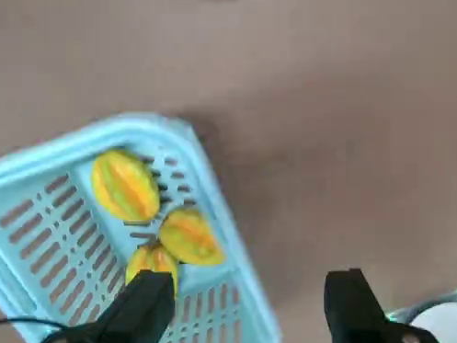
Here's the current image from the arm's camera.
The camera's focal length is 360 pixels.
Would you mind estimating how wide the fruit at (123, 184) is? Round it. approx. 7 centimeters
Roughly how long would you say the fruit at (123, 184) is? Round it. approx. 10 centimeters
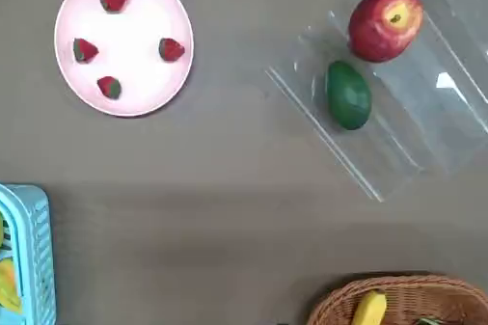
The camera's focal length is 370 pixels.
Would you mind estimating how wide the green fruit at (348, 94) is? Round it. approx. 6 centimeters
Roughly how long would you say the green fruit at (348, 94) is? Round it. approx. 9 centimeters
